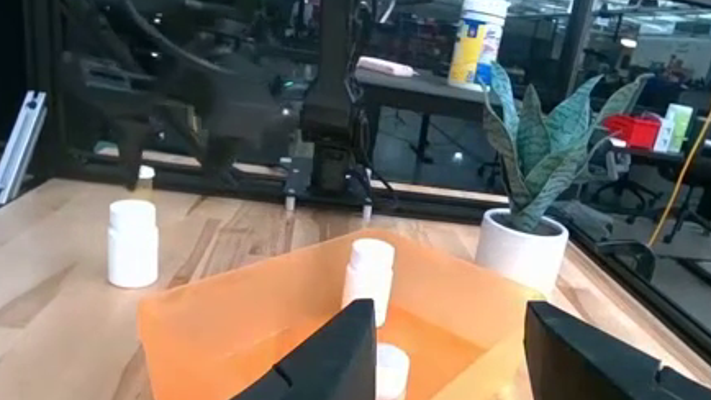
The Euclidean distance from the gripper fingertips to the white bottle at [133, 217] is 41.4 cm.
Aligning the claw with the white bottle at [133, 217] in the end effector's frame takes 24.1 cm to the left and 9.2 cm down.
